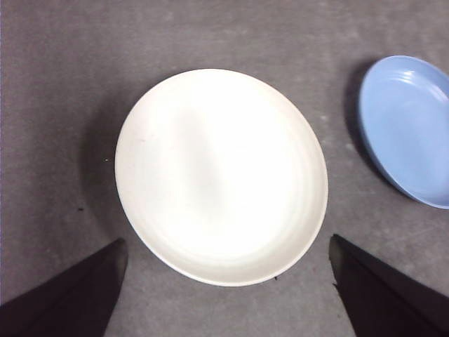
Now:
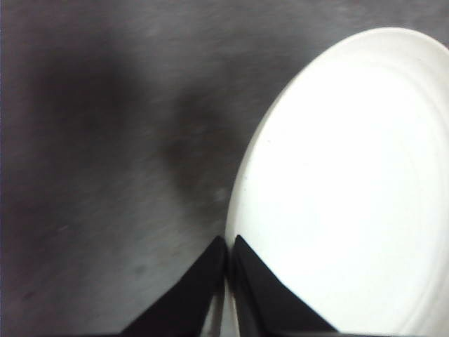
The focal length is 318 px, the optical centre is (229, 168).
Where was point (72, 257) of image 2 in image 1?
[111, 184]
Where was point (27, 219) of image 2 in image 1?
[75, 153]
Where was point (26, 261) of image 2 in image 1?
[74, 185]
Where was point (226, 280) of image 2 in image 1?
on the gripper
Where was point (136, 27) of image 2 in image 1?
[157, 13]
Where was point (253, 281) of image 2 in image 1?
on the gripper
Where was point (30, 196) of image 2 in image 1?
[77, 136]
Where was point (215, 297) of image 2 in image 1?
on the gripper
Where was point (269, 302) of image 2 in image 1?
on the gripper
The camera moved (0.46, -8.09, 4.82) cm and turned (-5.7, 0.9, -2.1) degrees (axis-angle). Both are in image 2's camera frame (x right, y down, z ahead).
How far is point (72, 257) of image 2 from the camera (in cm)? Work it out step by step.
In image 1: (111, 184)
Lens distortion: small
Without the rotation = (111, 184) rotated by (5.7, -0.9, 2.1) degrees = (105, 148)
Parallax in y = 148 − 257 = -109 px
Pixels from centre = 148 − 168 = -20 px
Depth = (focal length × move down − pixels from centre × move ahead) ÷ parallax = (318 × (-8.09) − (-20) × 4.82) ÷ (-109) = (-2572.62 − (-96.4)) ÷ (-109) = -2476.22 ÷ (-109) = 22.7 cm
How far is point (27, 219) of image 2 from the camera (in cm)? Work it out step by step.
In image 1: (75, 153)
Lens distortion: small
Without the rotation = (75, 153) rotated by (5.7, -0.9, 2.1) degrees = (68, 115)
Parallax in y = 115 − 219 = -104 px
Pixels from centre = 115 − 168 = -53 px
Depth = (focal length × move down − pixels from centre × move ahead) ÷ parallax = (318 × (-8.09) − (-53) × 4.82) ÷ (-104) = (-2572.62 − (-255.46)) ÷ (-104) = -2317.16 ÷ (-104) = 22.3 cm
